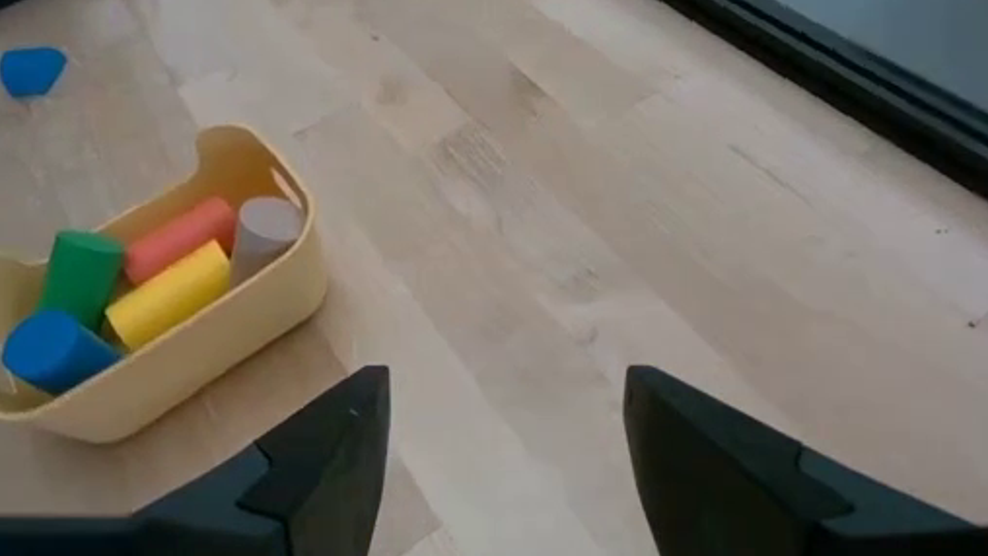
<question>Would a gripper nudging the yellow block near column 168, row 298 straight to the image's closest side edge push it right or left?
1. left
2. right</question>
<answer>1. left</answer>
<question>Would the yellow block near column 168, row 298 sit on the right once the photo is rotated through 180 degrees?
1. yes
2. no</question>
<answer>1. yes</answer>
